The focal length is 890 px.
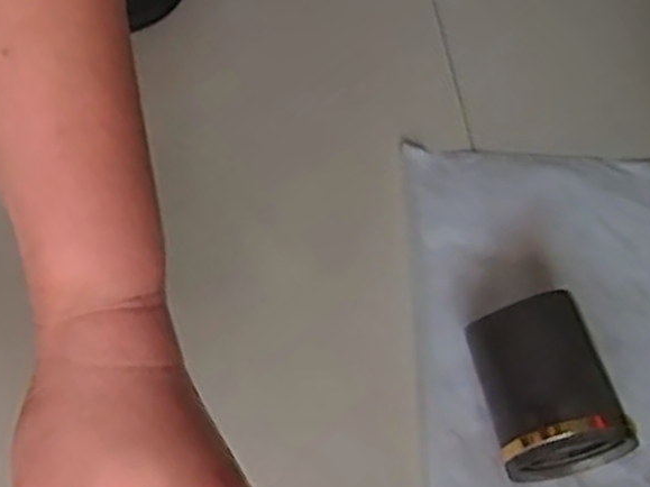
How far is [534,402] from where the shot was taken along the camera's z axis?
1.536ft

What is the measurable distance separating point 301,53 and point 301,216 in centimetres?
10.9

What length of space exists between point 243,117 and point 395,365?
20.7 cm

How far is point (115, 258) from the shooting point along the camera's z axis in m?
0.266

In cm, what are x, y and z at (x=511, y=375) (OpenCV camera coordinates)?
(9.8, 7.0, 47.7)

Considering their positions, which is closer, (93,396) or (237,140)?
(93,396)

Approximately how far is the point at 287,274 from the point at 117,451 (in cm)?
32.2

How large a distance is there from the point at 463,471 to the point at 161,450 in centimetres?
25.2

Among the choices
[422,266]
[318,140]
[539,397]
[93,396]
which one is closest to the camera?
[93,396]

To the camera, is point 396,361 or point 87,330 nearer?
point 87,330

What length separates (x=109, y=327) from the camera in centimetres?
26.3

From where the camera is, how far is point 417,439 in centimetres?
47.8

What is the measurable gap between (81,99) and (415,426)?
0.286 metres

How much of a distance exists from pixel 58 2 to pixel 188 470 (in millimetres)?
146

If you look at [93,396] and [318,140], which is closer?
[93,396]

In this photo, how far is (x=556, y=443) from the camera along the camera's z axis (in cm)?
44.5

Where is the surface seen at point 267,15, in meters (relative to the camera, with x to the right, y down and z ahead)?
(-0.039, -0.154, 0.600)

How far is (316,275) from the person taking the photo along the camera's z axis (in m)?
0.561

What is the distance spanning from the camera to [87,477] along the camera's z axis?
0.247 m

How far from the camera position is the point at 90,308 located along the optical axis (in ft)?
0.864

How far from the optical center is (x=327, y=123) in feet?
1.931

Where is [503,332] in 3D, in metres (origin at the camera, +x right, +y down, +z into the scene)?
(0.095, 0.048, 0.484)

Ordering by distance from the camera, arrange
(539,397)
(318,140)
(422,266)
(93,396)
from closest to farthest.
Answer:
(93,396) → (539,397) → (422,266) → (318,140)
